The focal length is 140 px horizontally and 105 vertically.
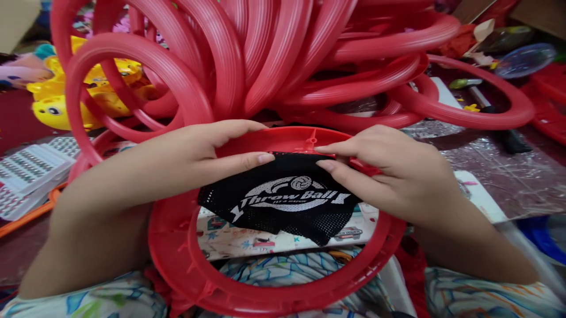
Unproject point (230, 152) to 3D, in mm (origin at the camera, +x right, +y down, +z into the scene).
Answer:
(-56, -9, 142)

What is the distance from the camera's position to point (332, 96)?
211mm

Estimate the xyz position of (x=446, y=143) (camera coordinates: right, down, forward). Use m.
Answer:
(0.312, -0.039, 0.278)

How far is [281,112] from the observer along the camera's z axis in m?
0.306

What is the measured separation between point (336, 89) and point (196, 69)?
0.192 metres

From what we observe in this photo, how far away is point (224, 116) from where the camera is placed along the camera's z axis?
21.2 centimetres

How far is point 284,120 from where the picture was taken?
309mm

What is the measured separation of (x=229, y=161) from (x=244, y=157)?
14mm

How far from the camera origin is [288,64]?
0.542 feet

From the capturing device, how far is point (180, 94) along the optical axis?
0.187 m

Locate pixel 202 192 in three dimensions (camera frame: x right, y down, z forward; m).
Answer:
(-0.080, 0.043, 0.136)

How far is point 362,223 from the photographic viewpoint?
0.720 feet

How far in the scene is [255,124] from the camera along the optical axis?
137 mm

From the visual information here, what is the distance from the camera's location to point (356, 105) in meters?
0.324
